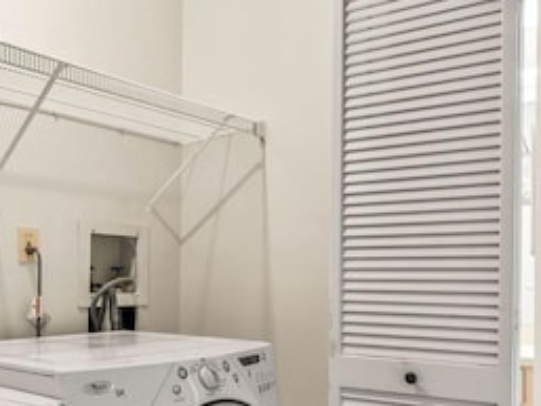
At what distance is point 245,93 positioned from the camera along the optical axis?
8.23 feet

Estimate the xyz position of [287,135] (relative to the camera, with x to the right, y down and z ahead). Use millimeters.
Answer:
(55, -242, 2380)

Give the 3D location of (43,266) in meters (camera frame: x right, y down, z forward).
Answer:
(-0.79, 0.22, 2.09)

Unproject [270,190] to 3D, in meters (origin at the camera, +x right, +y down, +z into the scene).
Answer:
(-0.01, -0.04, 2.39)

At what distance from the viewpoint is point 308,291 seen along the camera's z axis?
224 centimetres

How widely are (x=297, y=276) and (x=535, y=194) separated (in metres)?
1.33

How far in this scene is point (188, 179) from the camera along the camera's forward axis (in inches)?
105

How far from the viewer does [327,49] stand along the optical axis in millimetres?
2323

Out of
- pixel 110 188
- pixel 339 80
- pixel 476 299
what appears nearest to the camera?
pixel 476 299

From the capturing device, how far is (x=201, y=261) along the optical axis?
2561 millimetres

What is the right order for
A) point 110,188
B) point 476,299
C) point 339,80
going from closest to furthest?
point 476,299, point 339,80, point 110,188

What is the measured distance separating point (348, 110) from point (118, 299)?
1.10 m

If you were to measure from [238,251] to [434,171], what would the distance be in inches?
36.5

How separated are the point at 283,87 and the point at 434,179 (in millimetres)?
844

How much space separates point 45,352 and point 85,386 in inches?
15.6

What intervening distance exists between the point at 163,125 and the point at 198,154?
191mm

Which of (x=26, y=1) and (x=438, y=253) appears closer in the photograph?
(x=438, y=253)

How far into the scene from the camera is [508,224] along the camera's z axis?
1.64 m

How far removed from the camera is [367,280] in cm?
185

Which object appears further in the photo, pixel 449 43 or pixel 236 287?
pixel 236 287

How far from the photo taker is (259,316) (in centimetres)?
235

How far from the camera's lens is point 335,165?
6.39 ft

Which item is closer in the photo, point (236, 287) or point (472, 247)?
point (472, 247)
